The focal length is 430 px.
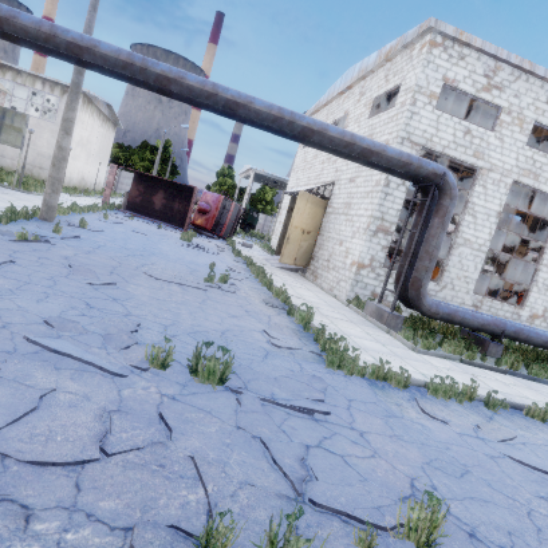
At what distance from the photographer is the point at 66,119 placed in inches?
585

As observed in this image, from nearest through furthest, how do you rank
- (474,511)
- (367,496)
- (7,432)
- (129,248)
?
1. (7,432)
2. (367,496)
3. (474,511)
4. (129,248)

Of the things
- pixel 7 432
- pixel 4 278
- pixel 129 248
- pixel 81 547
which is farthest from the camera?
pixel 129 248

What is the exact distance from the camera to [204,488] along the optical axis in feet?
10.8

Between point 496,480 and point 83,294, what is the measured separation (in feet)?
22.8

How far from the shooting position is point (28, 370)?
4.31 m

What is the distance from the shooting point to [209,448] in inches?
152

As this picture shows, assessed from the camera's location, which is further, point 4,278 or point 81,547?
point 4,278

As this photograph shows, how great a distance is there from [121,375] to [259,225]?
7587cm

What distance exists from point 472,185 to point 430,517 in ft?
57.5

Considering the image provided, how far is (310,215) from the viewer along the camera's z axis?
23.0 meters

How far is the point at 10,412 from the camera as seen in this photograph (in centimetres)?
354

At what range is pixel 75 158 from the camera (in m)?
36.7

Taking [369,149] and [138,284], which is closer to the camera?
[138,284]

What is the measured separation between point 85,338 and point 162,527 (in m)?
3.53

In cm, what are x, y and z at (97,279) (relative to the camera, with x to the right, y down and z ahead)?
(-377, 13, 908)

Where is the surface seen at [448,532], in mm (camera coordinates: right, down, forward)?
(1537, 2291, 3749)

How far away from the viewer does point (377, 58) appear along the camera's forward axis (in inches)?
840

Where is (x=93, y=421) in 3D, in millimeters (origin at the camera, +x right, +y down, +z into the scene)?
(-1608, 1312, 3759)

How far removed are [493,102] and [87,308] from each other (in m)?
17.9

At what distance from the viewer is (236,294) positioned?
12.2m

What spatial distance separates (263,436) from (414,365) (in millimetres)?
6420

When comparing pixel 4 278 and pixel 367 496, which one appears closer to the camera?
pixel 367 496
